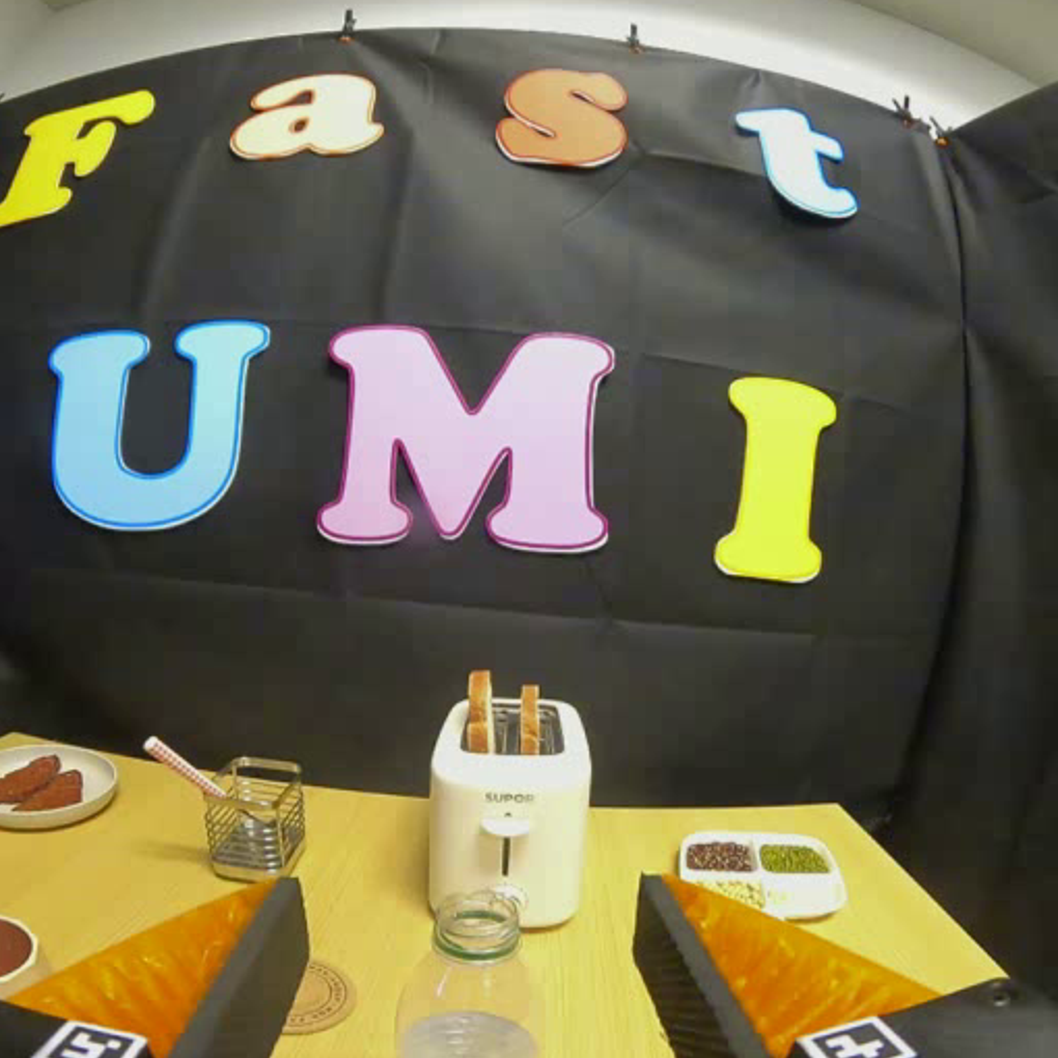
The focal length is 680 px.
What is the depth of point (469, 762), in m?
0.492
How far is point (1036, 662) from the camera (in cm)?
71.1
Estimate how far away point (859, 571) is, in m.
0.822
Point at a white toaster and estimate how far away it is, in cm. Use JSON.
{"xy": [513, 799], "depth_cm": 47.4}
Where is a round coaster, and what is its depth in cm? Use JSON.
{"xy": [320, 1007], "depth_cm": 36.5}
